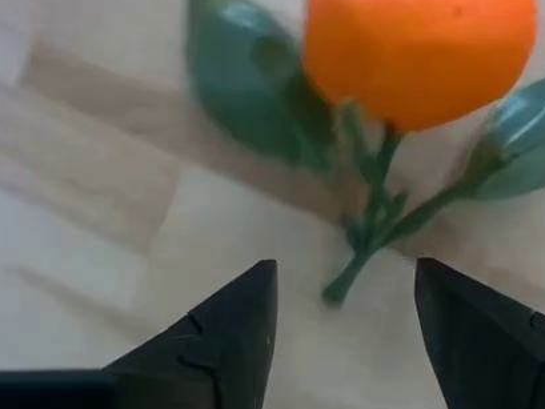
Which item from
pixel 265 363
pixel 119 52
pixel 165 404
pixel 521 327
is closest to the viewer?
pixel 165 404

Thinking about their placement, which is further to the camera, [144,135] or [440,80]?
[144,135]

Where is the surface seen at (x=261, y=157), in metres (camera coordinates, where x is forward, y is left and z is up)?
(0.111, 0.002, 0.012)

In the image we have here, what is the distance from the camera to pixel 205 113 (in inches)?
4.36

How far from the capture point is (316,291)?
0.114 metres

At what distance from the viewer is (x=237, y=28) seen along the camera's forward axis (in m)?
0.103

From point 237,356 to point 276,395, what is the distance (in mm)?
59

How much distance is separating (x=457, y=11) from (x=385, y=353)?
3.41 inches

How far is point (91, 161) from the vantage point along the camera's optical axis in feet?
0.377

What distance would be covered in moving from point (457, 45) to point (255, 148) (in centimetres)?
5.6

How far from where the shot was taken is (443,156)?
106 millimetres

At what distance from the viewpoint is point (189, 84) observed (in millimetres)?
110

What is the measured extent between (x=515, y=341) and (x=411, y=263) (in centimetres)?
4.8

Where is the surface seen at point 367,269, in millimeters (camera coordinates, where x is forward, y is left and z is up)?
(112, -25, -17)

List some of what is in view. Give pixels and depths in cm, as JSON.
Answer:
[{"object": "small orange fruit", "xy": [420, 39], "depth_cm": 6.5}]

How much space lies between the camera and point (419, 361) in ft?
0.373

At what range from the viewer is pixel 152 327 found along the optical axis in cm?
12.0
